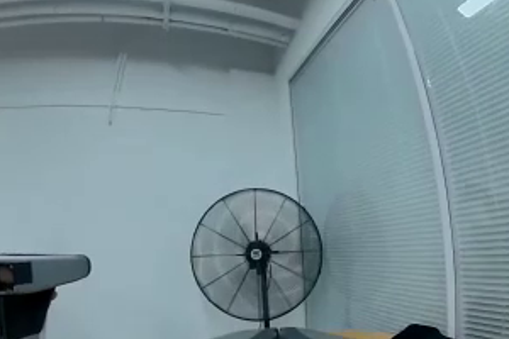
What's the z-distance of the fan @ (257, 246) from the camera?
56.8 inches
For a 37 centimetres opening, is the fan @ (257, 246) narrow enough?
no
